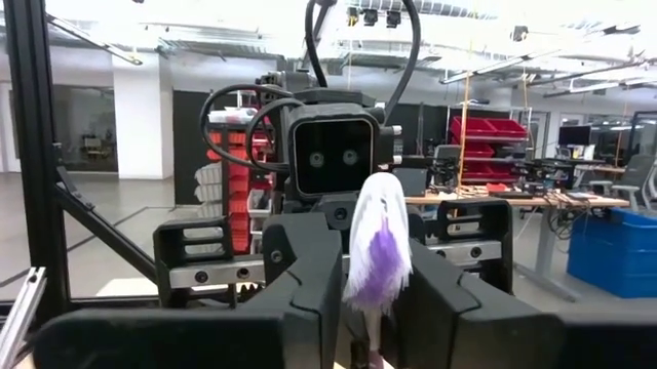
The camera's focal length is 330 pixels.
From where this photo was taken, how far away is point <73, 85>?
I'd estimate 4.85 metres.
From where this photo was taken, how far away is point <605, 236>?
I'd estimate 2.66 metres.
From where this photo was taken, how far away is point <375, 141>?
I'd estimate 0.19 metres.
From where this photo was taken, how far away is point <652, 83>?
I'd estimate 5.02 metres.
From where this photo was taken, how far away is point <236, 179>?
I'd estimate 2.63 metres.
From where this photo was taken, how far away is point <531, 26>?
I'd estimate 4.38 metres.
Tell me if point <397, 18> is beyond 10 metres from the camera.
no
